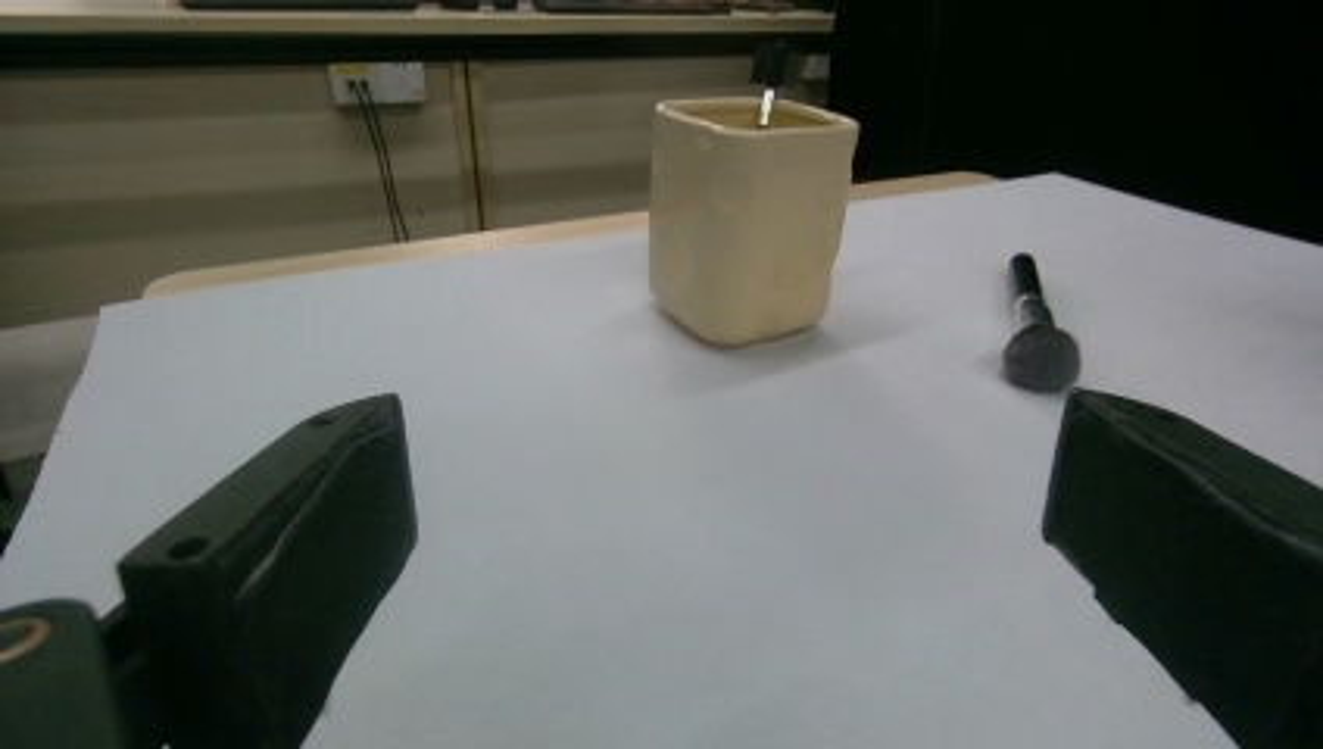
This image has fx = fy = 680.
Please compute the straight-line distance between the cream square cup at pixel <753, 216> and the makeup brush at pixel <1034, 326>.
(A) 27.7 centimeters (B) 8.3 centimeters (C) 50.7 centimeters (D) 15.2 centimeters
-> D
Does the width of the cream square cup at pixel <753, 216> exceed 19 centimeters?
(A) No (B) Yes
-> A
